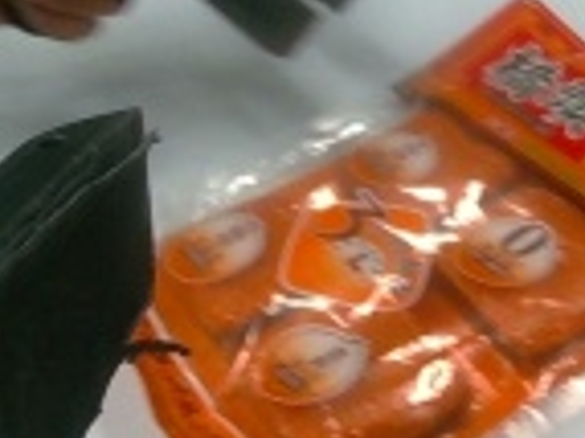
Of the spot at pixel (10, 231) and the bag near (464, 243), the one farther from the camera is the bag near (464, 243).
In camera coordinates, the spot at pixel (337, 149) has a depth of 399 millimeters.
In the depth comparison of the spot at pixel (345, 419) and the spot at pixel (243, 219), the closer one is the spot at pixel (345, 419).
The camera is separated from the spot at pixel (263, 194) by 357 millimeters.
